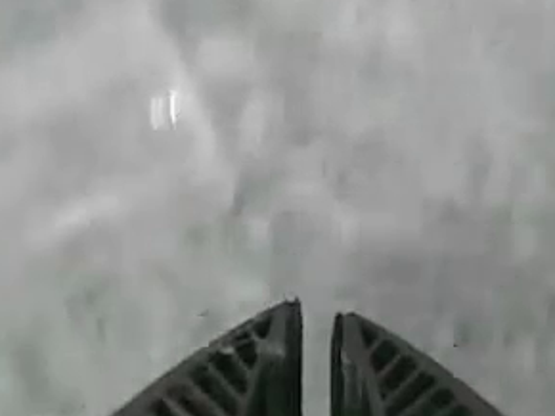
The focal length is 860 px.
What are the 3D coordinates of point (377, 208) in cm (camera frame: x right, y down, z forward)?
(2.0, 0.0, 17.1)

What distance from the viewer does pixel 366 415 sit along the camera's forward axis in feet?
0.368

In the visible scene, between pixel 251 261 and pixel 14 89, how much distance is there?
0.059 m

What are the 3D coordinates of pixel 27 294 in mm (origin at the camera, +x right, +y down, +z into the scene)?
(-47, 16, 170)

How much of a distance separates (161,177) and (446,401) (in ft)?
0.277

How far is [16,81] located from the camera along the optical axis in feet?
0.593

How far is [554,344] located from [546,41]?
63 mm

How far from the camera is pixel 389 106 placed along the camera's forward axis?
0.577 feet

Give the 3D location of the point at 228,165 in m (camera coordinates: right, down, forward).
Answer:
(-0.010, -0.008, 0.175)

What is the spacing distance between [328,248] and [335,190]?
0.039ft

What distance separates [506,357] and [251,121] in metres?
0.069

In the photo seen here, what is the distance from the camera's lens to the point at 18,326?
169 millimetres

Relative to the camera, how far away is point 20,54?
0.182m

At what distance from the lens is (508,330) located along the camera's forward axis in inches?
6.44

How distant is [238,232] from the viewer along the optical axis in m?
0.171

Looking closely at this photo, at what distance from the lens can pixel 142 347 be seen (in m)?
0.167

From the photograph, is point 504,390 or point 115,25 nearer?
point 504,390

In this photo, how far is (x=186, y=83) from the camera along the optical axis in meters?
0.179
